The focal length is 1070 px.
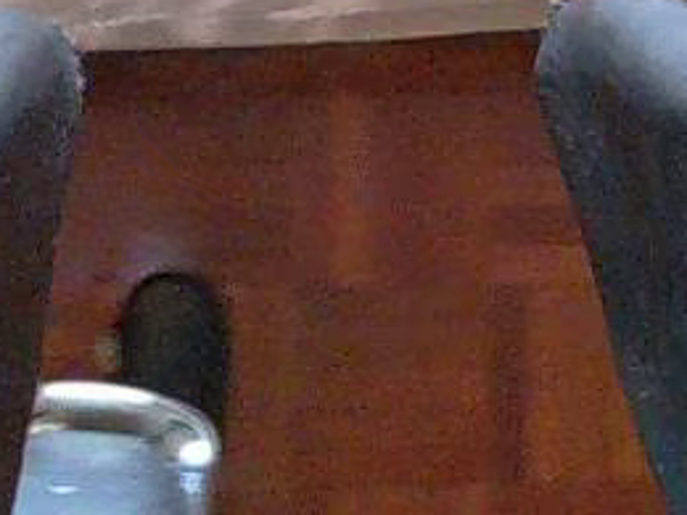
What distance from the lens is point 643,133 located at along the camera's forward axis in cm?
8.0

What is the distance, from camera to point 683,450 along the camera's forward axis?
77mm

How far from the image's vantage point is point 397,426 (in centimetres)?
71.7

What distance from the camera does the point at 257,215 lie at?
2.270ft

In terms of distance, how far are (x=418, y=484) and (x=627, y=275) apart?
0.655 meters

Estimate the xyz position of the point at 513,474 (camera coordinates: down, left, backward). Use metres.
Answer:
(0.141, -0.110, -0.725)

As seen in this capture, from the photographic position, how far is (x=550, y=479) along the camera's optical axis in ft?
2.384

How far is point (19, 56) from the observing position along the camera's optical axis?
0.080 metres

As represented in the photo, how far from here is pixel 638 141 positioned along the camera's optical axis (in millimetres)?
81

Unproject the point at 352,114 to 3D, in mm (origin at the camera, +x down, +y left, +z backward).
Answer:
(-93, -4, -685)

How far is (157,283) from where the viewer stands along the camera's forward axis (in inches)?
26.45

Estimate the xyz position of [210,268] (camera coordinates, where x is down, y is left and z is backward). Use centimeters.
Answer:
(0.6, 8.9, -69.5)

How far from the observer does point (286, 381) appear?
27.88 inches
